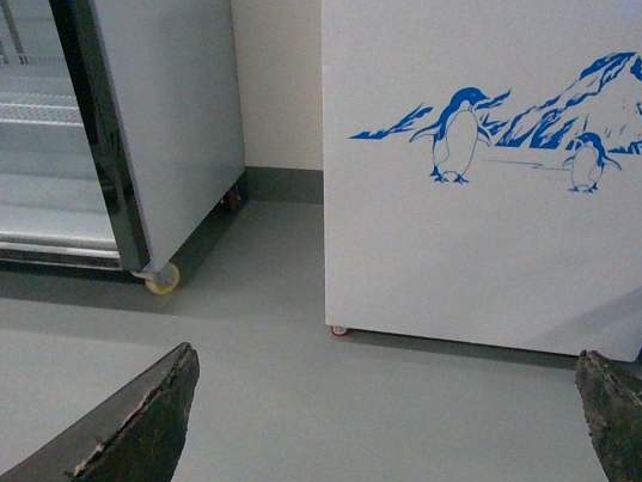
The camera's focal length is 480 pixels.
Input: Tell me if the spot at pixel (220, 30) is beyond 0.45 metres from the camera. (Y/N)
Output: Y
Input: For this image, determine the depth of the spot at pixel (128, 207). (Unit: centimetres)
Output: about 79.1 centimetres
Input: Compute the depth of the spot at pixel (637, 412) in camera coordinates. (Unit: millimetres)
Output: about 77 millimetres
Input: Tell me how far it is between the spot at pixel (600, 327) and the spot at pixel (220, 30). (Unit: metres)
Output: about 0.912 metres
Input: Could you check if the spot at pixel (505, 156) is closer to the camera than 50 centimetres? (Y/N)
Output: N
